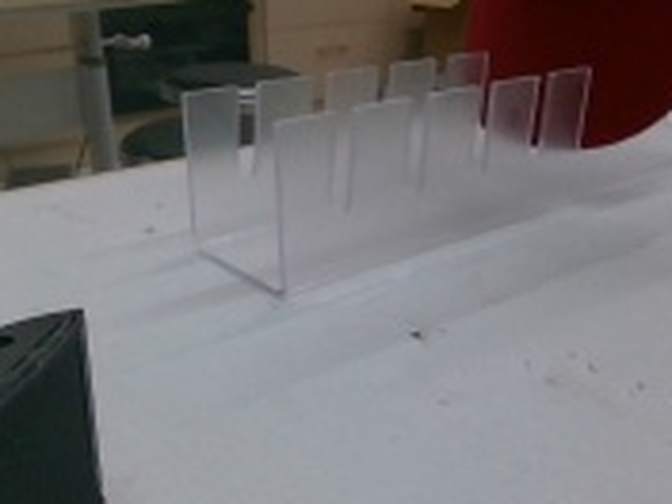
Depth-wise, of the spot at pixel (265, 13) and the spot at pixel (257, 315), the nearer is the spot at pixel (257, 315).
Depth-wise, of the spot at pixel (173, 421) and the spot at pixel (475, 299), the nearer is the spot at pixel (173, 421).
Depth-wise, of the spot at pixel (639, 406) and the spot at pixel (376, 139), the nearer is the spot at pixel (639, 406).
The spot at pixel (292, 326) has a depth from the camera of 12 inches.
The spot at pixel (639, 406) and the spot at pixel (376, 139) are 5 inches apart.
The distance of the spot at pixel (265, 13) from the spot at pixel (475, 299) is about 111 inches.
